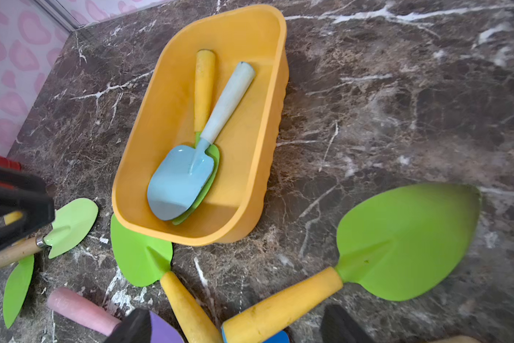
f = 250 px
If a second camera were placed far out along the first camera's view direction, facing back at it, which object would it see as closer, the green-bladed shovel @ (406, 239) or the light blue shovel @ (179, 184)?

the light blue shovel

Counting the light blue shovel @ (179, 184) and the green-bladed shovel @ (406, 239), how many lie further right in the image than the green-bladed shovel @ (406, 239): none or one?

none

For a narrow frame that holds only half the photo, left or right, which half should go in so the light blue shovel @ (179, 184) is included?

left

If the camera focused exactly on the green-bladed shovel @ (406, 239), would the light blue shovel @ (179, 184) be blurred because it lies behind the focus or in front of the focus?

behind the focus

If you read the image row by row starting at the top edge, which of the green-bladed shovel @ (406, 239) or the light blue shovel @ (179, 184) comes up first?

the light blue shovel

